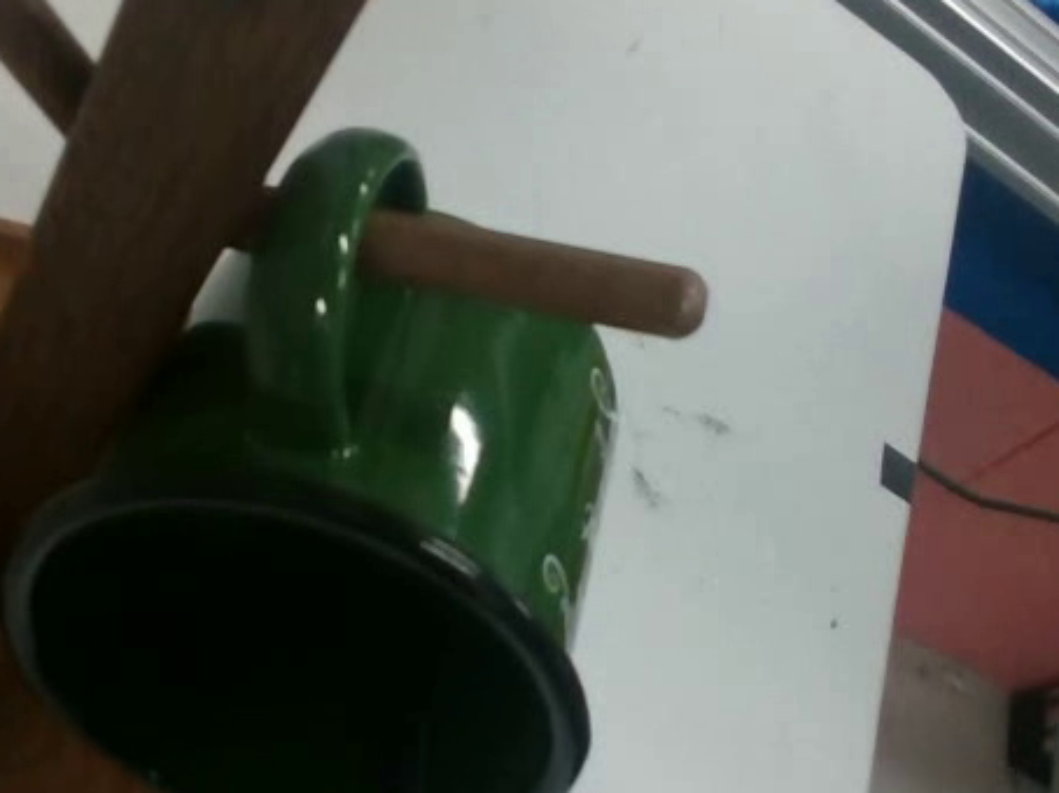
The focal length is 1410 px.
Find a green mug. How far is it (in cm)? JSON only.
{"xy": [320, 556], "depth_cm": 24.6}
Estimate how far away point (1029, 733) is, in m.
1.241
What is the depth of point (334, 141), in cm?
19.1
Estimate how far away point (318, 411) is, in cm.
18.2
